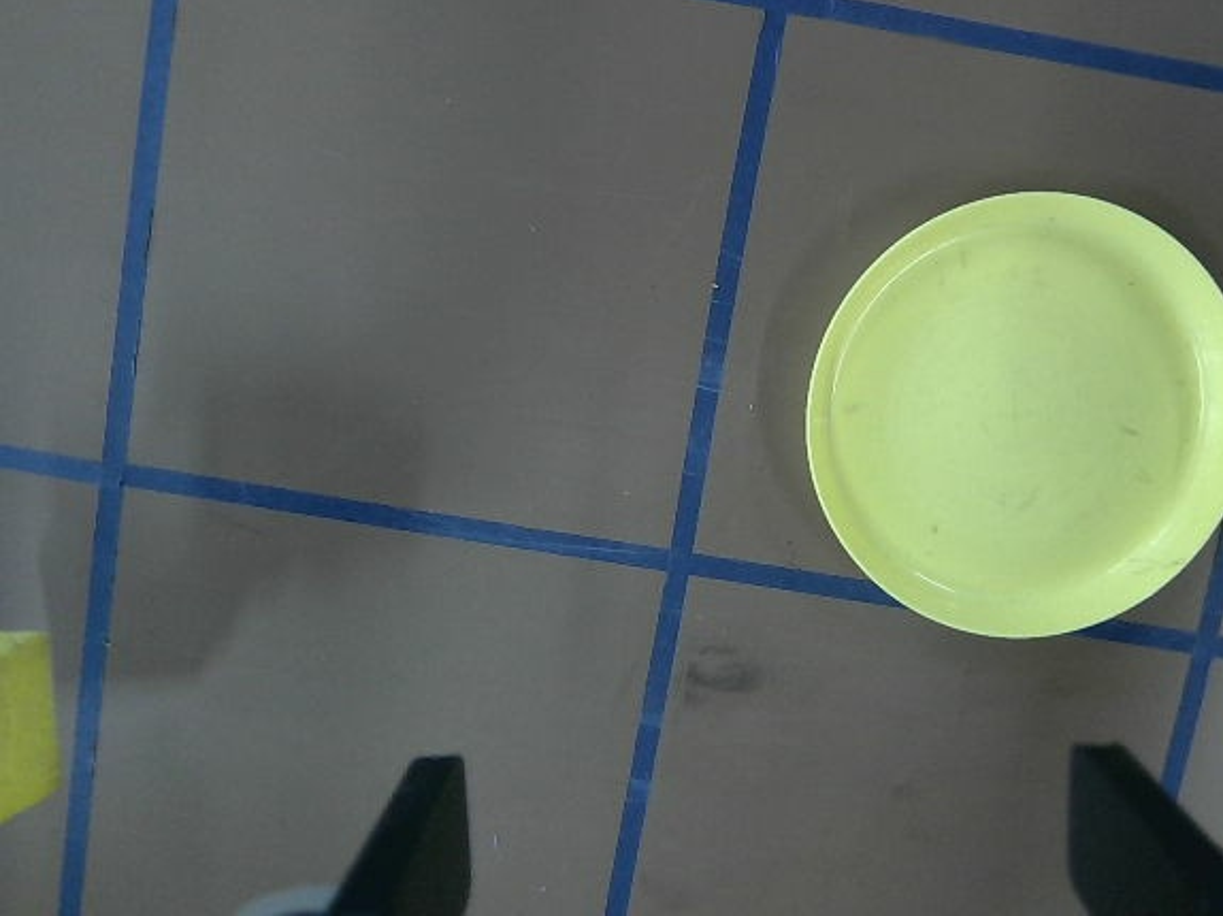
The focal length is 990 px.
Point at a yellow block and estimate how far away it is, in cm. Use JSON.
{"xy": [30, 765], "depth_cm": 35.3}
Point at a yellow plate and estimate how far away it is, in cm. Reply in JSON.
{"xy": [1030, 410], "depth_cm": 41.3}
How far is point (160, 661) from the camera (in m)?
0.42
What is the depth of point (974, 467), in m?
0.41
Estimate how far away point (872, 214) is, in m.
0.41
